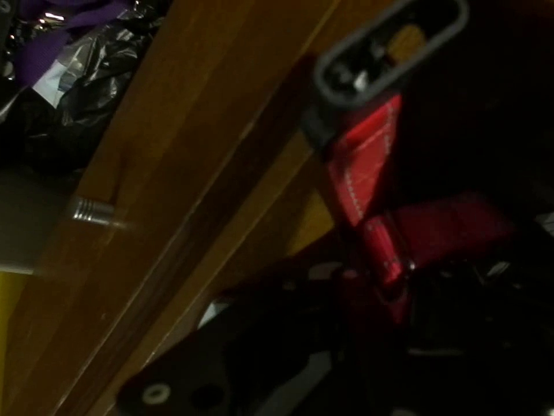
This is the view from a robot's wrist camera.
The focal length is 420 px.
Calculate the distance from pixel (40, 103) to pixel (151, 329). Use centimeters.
Roughly 27.4 centimeters in a straight line.
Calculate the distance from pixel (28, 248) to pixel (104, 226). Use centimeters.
Roughly 16.2 centimeters in a straight line.
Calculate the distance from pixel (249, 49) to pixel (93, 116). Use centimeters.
Roughly 25.3 centimeters in a straight line.
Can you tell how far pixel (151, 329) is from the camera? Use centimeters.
Close to 18.0 centimeters.
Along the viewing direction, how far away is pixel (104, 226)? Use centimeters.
21.6 centimeters or so.
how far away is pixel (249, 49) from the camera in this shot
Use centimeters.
Estimated at 14.9 centimeters.
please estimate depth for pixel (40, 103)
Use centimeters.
Roughly 36.5 centimeters from the viewpoint.
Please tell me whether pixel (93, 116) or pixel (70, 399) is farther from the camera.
Pixel (93, 116) is more distant.
